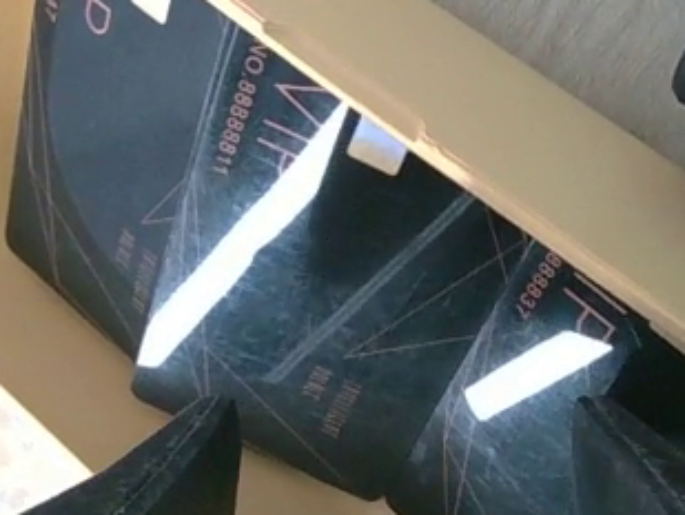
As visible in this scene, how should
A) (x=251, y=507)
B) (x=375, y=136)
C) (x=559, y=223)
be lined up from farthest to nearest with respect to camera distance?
(x=251, y=507) > (x=375, y=136) > (x=559, y=223)

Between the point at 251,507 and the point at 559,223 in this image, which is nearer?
the point at 559,223

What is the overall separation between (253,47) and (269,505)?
0.280 feet

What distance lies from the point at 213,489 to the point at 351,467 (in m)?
0.06

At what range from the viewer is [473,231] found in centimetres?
15.3

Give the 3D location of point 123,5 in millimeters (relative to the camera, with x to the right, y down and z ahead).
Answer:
(-36, -42, 167)

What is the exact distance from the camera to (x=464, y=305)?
0.16 metres

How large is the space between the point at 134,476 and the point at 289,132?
7.0 centimetres

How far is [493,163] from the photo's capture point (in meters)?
0.11

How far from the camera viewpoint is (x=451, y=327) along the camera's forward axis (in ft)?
0.53

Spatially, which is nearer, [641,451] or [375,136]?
[641,451]

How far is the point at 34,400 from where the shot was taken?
0.19m

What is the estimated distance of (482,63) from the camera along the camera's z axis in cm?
13.4

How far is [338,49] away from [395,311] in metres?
0.06

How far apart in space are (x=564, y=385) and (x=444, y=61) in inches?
2.22

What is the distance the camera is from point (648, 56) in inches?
5.39

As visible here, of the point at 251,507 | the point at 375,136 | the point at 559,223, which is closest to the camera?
the point at 559,223

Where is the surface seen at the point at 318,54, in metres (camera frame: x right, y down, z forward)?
(-0.003, -0.025, 0.120)

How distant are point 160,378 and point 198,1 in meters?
0.07

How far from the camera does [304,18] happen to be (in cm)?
12.5

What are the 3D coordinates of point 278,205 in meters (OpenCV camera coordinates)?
(-0.011, -0.009, 0.167)

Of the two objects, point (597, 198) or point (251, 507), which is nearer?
point (597, 198)

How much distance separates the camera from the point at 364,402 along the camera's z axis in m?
0.18
